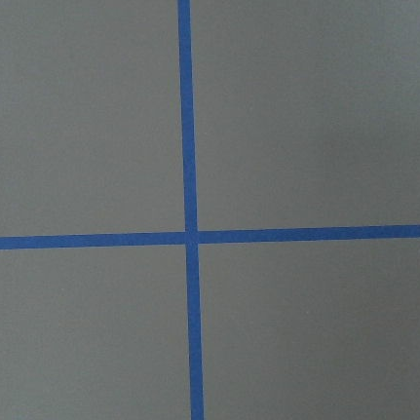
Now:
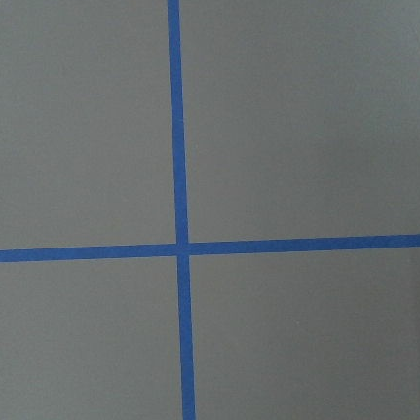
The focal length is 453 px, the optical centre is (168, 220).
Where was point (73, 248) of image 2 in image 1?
[80, 235]
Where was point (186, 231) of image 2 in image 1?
[195, 219]
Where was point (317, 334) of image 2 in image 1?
[326, 325]
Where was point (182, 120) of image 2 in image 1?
[191, 107]
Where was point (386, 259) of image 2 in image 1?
[397, 249]
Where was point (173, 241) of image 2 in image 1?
[182, 229]
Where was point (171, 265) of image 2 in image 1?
[179, 254]
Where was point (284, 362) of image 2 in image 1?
[293, 352]
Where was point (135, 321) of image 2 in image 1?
[143, 310]
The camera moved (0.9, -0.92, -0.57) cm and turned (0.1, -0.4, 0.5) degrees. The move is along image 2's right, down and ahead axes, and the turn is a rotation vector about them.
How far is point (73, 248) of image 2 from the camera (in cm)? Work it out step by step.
Same point in image 1: (80, 235)
Lens distortion: small
Corrected for the turn = (80, 235) rotated by (-0.1, 0.4, -0.5) degrees = (83, 237)
Shift in y = 237 - 248 = -11 px
Pixels from centre = 237 - 220 = 17 px
Depth = (focal length * move down - pixels from centre * move ahead) / shift = (453 * (-0.92) - 17 * (-0.57)) / (-11) = (-416.76 - (-9.69)) / (-11) = -407.07 / (-11) = 37.0 cm
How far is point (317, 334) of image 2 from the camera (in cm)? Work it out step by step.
Same point in image 1: (326, 325)
Lens distortion: small
Corrected for the turn = (326, 325) rotated by (-0.1, 0.4, -0.5) degrees = (331, 325)
Shift in x = 331 - 317 = 14 px
Pixels from centre = 331 - 168 = 163 px
Depth = (focal length * move right - pixels from centre * move ahead) / shift = (453 * 0.9 - 163 * (-0.57)) / 14 = (407.7 - (-92.91)) / 14 = 500.61 / 14 = 35.8 cm
